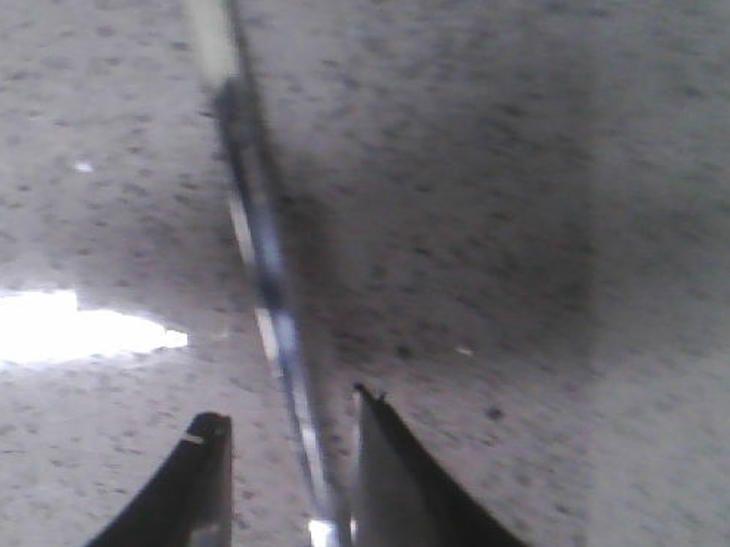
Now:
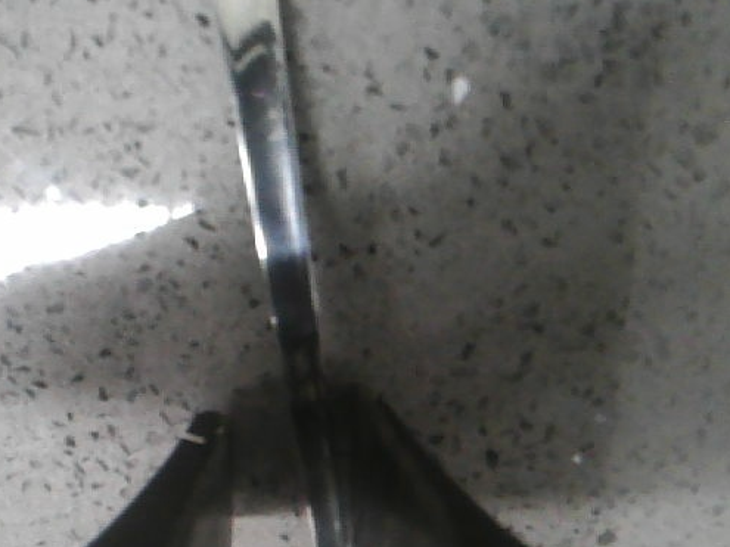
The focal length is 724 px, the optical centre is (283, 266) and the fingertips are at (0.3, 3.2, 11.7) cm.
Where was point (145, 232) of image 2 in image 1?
[146, 192]
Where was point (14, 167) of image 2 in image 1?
[54, 149]
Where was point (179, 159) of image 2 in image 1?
[167, 140]
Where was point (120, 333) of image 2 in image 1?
[132, 268]
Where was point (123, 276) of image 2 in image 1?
[133, 225]
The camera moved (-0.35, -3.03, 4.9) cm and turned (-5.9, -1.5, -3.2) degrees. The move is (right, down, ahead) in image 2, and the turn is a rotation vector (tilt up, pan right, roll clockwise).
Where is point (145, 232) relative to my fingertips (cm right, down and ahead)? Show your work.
Same point in image 1: (146, 192)
Lens distortion: small
Corrected for the turn = (146, 192) rotated by (5.9, 1.5, 3.2) degrees = (170, 109)
Shift in y = 109 - 232 = -123 px
Pixels from centre = 109 - 266 = -157 px
Depth = (focal length * move down - pixels from centre * move ahead) / shift = (724 * (-3.03) - (-157) * 4.9) / (-123) = (-2193.72 - (-769.3)) / (-123) = -1424.42 / (-123) = 11.6 cm
Right of the camera = (x - centre x) * depth / focal length = (145 - 283) * 11.6 / 724 = -2.2 cm
Down from the camera = (y - centre y) * depth / focal length = (232 - 266) * 11.6 / 724 = -0.5 cm
From the fingertips = (right, down, depth) - fingertips = (-2.2, -0.5, 11.6) - (0.3, 3.2, 11.7) = (-2.5, -3.7, -0.1) cm
Would the fingertips close on that exact spot? no
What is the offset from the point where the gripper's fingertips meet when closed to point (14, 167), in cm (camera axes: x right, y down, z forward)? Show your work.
Same point in image 1: (54, 149)
Lens distortion: small
Corrected for the turn = (54, 149) rotated by (5.9, 1.5, 3.2) degrees = (79, 60)
Shift in y = 60 - 167 = -107 px
Pixels from centre = 60 - 266 = -206 px
Depth = (focal length * move down - pixels from centre * move ahead) / shift = (724 * (-3.03) - (-206) * 4.9) / (-107) = (-2193.72 - (-1009.4)) / (-107) = -1184.32 / (-107) = 11.1 cm
Right of the camera = (x - centre x) * depth / focal length = (14 - 283) * 11.1 / 724 = -4.1 cm
Down from the camera = (y - centre y) * depth / focal length = (167 - 266) * 11.1 / 724 = -1.5 cm
From the fingertips = (right, down, depth) - fingertips = (-4.1, -1.5, 11.1) - (0.3, 3.2, 11.7) = (-4.4, -4.7, -0.6) cm
Would the fingertips close on that exact spot? no
